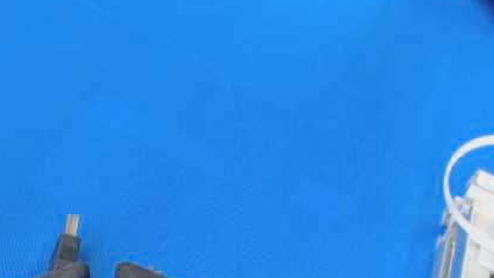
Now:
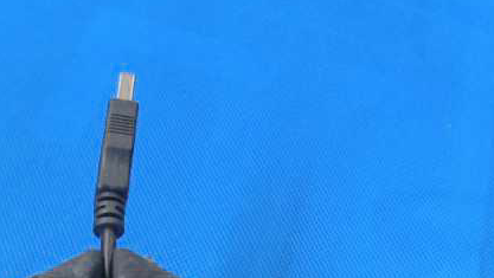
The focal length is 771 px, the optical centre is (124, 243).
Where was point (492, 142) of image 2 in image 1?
[426, 262]
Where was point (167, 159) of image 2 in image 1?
[152, 224]
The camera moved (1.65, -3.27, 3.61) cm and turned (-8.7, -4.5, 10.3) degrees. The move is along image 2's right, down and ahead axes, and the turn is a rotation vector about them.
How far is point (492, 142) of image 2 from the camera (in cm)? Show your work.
In image 1: (426, 262)
Lens distortion: small
With the camera's turn undone = (426, 262) rotated by (8.7, 4.5, -10.3) degrees = (490, 81)
Parallax in y = 81 - 142 = -61 px
Pixels from centre = 81 - 243 = -162 px
Depth = (focal length * move down - pixels from centre * move ahead) / parallax = (771 * (-3.27) - (-162) * 3.61) / (-61) = (-2521.17 - (-584.82)) / (-61) = -1936.35 / (-61) = 31.7 cm
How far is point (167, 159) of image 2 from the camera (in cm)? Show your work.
In image 1: (152, 224)
Lens distortion: small
With the camera's turn undone = (152, 224) rotated by (8.7, 4.5, -10.3) degrees = (199, 95)
Parallax in y = 95 - 159 = -64 px
Pixels from centre = 95 - 243 = -148 px
Depth = (focal length * move down - pixels from centre * move ahead) / parallax = (771 * (-3.27) - (-148) * 3.61) / (-64) = (-2521.17 - (-534.28)) / (-64) = -1986.89 / (-64) = 31.0 cm
